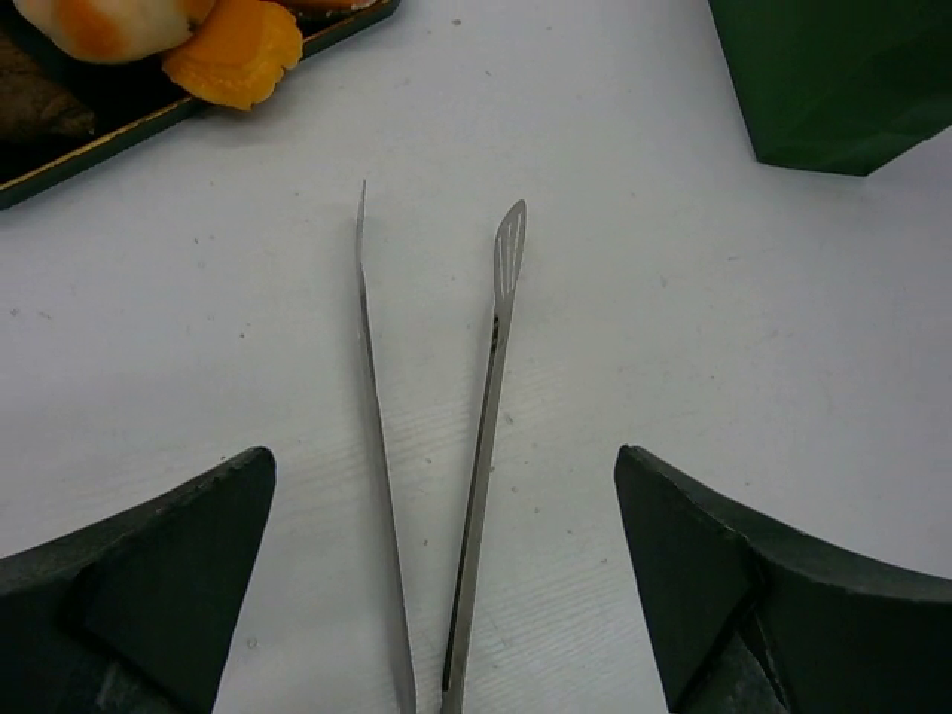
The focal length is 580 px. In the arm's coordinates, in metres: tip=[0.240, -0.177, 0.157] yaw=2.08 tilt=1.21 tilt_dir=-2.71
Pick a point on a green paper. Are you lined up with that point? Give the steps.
Green paper: at (841, 81)
Where the gripper would land if lowered vertically: (398, 516)
Offset right in the image ≈ 0.243 m
Offset up in the image ≈ 0.253 m
Image right, in the arm's axes = (cos(yaw), sin(yaw)) = (cos(2.08), sin(2.08)) = (-0.487, 0.873)
Image up, in the arm's axes = (-sin(yaw), cos(yaw)) = (-0.873, -0.487)
Move = offset right × image right + offset up × image up = 0.243 × (-0.487, 0.873) + 0.253 × (-0.873, -0.487) = (-0.339, 0.089) m
Goal = tip + move = (0.240, -0.177) + (-0.339, 0.089) = (-0.099, -0.088) m
Distance to move = √((-0.339)² + 0.089²) = 0.350 m
Lined up (within 0.02 m)? 0.350 ≥ 0.02, so no
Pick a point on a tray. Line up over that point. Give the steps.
Tray: at (134, 100)
Where the gripper would land if lowered vertically: (398, 516)
Offset right in the image ≈ -0.153 m
Offset up in the image ≈ 0.207 m
Image right, in the arm's axes = (cos(yaw), sin(yaw)) = (cos(2.08), sin(2.08)) = (-0.487, 0.873)
Image up, in the arm's axes = (-sin(yaw), cos(yaw)) = (-0.873, -0.487)
Move = offset right × image right + offset up × image up = -0.153 × (-0.487, 0.873) + 0.207 × (-0.873, -0.487) = (-0.106, -0.234) m
Goal = tip + move = (0.240, -0.177) + (-0.106, -0.234) = (0.134, -0.411) m
Distance to move = √((-0.106)² + (-0.234)²) = 0.257 m
Already lined up (within 0.02 m)? 0.257 ≥ 0.02, so no
